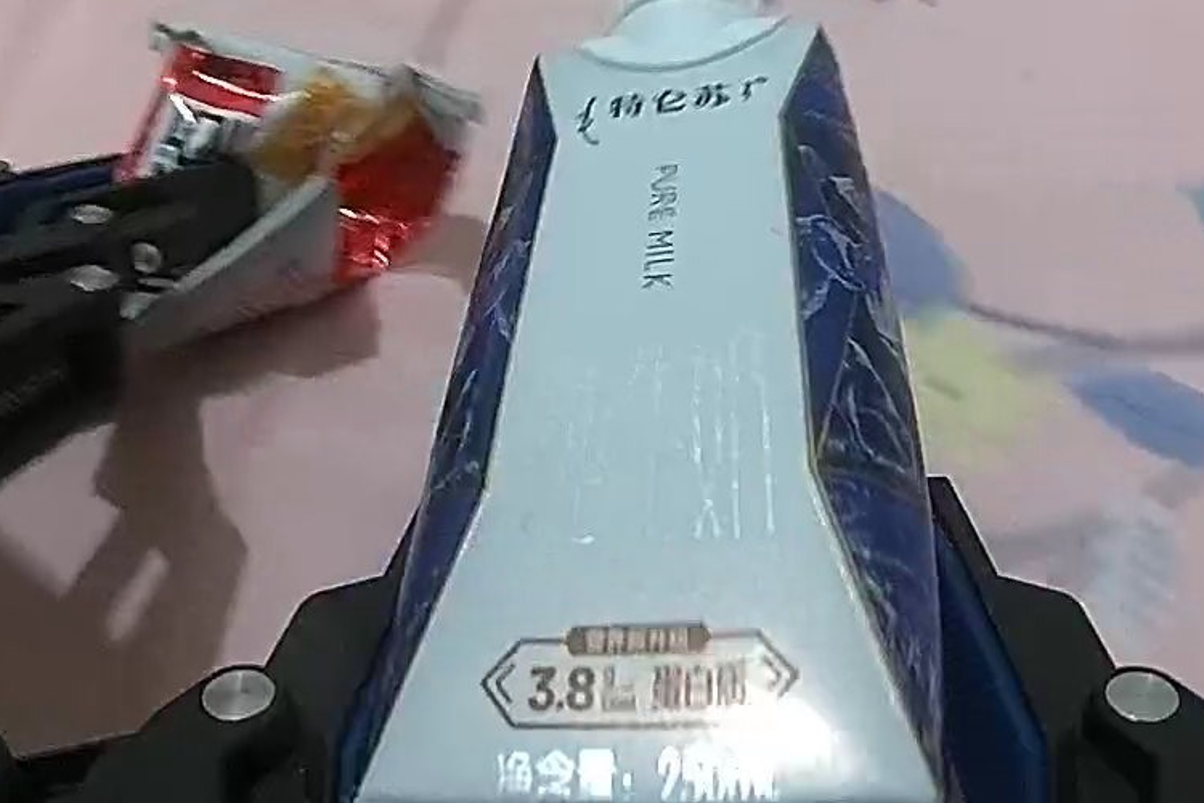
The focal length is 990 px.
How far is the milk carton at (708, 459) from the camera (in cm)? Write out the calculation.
Real span ≈ 4.7 cm
Opposite edges: (446, 403), (929, 508)
Apparent span = √((929 − 446)² + (508 − 403)²) = 494 px
Depth = focal length × real span / apparent span = 990 × 4.7 / 494 = 9.4 cm
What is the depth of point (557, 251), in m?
0.108
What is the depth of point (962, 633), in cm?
8.7
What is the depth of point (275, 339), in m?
0.177
